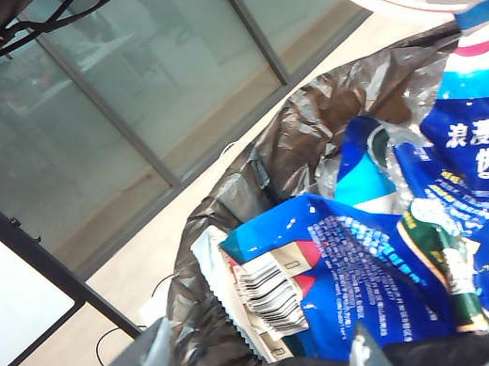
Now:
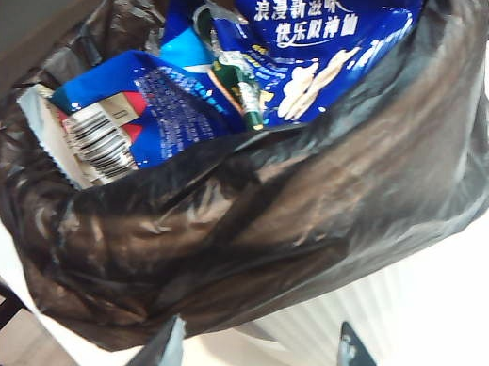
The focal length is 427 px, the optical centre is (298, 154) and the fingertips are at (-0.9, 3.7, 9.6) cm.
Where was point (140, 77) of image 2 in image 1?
[315, 224]
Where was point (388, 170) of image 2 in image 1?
out of view
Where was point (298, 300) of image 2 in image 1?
out of view
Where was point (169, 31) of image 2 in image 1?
[343, 164]
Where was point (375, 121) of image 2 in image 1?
out of view
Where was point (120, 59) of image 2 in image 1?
[293, 203]
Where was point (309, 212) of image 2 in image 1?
out of view
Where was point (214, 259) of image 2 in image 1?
out of view
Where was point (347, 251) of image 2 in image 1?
out of view
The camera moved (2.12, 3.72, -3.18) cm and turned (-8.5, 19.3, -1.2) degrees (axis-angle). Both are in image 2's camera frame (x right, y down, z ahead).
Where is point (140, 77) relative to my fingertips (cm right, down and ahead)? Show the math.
Match in image 1: (315, 224)
Lens distortion: small
Without the rotation = (315, 224) rotated by (8.5, -19.3, 1.2) degrees = (167, 160)
Shift in y = 160 - 77 = 83 px
Pixels from centre = 160 - 154 = 6 px
Depth = (focal length · move down - pixels from centre · move ahead) / shift = (427 · 3.72 - 6 · (-3.18)) / 83 = (1588.44 - (-19.08)) / 83 = 1607.52 / 83 = 19.4 cm
Right of the camera = (x - centre x) · depth / focal length = (140 - 298) · 19.4 / 427 = -7.2 cm
Down from the camera = (y - centre y) · depth / focal length = (77 - 154) · 19.4 / 427 = -3.5 cm
Offset = (right, down, depth) - fingertips = (-7.2, -3.5, 19.4) - (-0.9, 3.7, 9.6) = (-6.3, -7.2, 9.8) cm
Between the fingers? no
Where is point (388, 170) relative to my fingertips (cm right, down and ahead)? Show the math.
Match in image 1: out of view, so can't triangulate
Depth ≈ 14.0 cm
Right of the camera = (x - centre x) · depth / focal length = (388 - 298) · 14.0 / 427 = 3.0 cm
Down from the camera = (y - centre y) · depth / focal length = (170 - 154) · 14.0 / 427 = 0.5 cm
Offset = (right, down, depth) - fingertips = (3.0, 0.5, 14.0) - (-0.9, 3.7, 9.6) = (3.9, -3.2, 4.4) cm
Between the fingers? no
